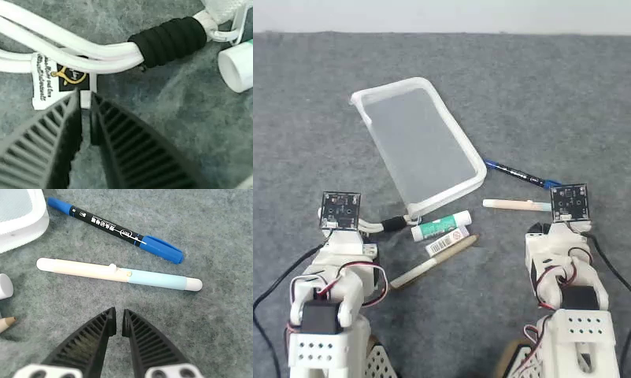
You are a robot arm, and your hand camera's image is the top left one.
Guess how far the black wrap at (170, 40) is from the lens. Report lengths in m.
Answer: 0.15
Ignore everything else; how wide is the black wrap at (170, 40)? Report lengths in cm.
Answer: 2
